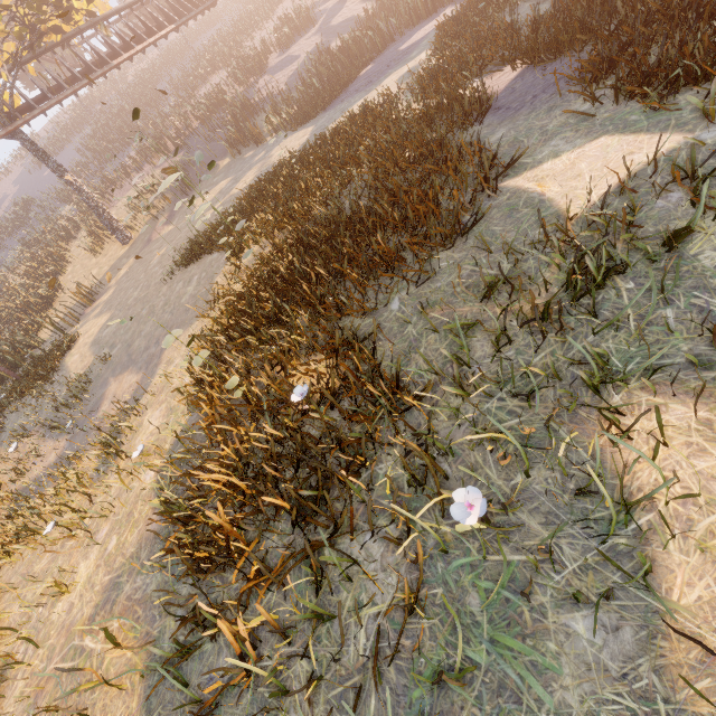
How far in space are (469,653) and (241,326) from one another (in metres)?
4.96

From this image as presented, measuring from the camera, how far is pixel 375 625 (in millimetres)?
2211

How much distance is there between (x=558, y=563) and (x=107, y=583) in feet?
14.6

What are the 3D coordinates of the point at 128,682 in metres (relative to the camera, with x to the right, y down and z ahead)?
(-1.87, 2.64, 2.91)

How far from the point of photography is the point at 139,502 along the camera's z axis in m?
4.51

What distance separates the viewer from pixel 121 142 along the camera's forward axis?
3638 centimetres

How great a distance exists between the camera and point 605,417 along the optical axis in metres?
2.07

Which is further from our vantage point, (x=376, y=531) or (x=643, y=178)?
(x=643, y=178)

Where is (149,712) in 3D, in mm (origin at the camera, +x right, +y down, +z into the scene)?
(-1546, 2623, 2652)

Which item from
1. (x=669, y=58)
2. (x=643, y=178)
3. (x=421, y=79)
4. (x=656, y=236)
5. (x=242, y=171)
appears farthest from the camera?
(x=242, y=171)

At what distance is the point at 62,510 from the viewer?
18.9 feet

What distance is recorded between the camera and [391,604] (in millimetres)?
2236

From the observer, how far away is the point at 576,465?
2.08 meters

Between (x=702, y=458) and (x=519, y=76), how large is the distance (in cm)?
741

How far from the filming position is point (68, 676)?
332 cm

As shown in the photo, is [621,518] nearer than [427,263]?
Yes

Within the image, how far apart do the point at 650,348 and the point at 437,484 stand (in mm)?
1648

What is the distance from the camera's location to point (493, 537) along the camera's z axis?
7.08 ft

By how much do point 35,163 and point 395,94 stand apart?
205ft

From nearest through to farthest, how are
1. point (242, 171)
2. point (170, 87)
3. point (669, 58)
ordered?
point (669, 58) → point (242, 171) → point (170, 87)

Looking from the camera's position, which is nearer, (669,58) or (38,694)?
(38,694)

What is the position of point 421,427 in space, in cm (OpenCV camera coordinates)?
(51, 57, 291)

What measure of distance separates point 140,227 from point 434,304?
22.7 meters
